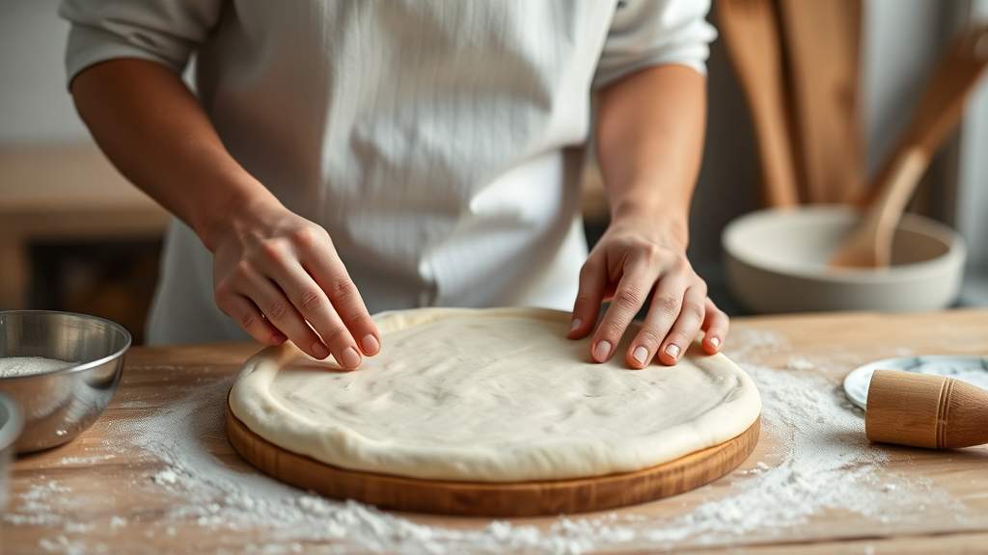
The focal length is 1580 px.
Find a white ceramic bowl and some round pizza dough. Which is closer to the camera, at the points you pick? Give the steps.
White ceramic bowl: pixel (812, 284), depth ≈ 155.5 cm
Round pizza dough: pixel (490, 403), depth ≈ 99.7 cm
Depths: 99.7 < 155.5
Closer to the camera: round pizza dough
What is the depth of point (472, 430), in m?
0.956
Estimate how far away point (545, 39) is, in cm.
115.8
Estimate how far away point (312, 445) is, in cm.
93.0
